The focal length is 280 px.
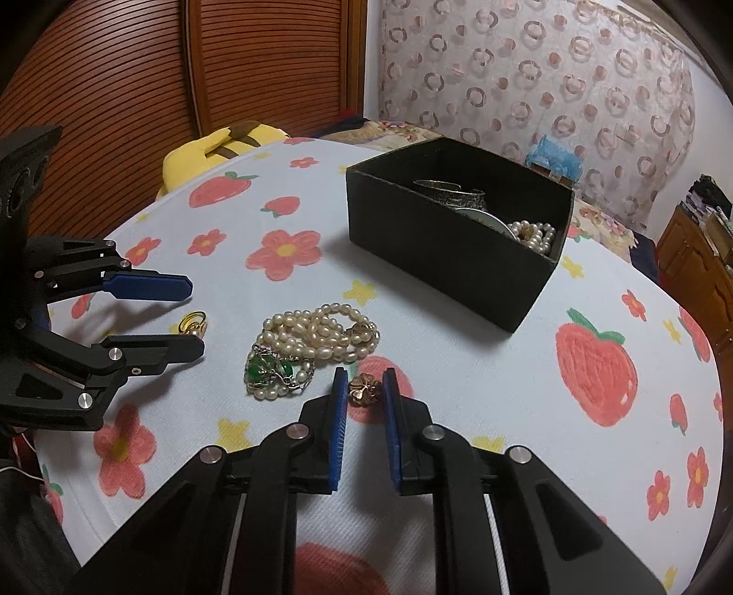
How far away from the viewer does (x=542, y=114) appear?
1.241m

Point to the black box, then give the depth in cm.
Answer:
(451, 253), 14.4 cm

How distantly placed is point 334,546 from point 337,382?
71mm

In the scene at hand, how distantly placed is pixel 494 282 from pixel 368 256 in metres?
0.088

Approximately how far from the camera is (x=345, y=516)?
0.092 meters

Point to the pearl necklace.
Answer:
(319,336)

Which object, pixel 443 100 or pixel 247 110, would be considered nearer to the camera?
pixel 247 110

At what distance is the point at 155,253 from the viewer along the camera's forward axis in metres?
0.198

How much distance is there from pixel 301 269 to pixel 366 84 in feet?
7.647

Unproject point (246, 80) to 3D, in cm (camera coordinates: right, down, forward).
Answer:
(-39.1, -75.0, 63.6)

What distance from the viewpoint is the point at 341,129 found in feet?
3.403

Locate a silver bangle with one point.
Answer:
[451, 192]

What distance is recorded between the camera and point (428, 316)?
15.8 cm

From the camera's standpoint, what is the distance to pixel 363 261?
0.187m

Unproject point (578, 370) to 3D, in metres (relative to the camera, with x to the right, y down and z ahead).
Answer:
(0.129, 0.038, 0.132)

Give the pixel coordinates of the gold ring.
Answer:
(194, 323)

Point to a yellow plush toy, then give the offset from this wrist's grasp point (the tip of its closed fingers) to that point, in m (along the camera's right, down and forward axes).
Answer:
(219, 147), offset (-0.354, -0.429, 0.406)

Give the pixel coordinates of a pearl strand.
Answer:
(531, 233)

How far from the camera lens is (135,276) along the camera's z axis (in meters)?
0.126

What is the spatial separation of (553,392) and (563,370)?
0.019 metres

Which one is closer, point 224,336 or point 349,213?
point 224,336

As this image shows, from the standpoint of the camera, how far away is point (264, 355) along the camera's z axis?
0.133m

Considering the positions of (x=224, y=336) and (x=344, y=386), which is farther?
(x=224, y=336)
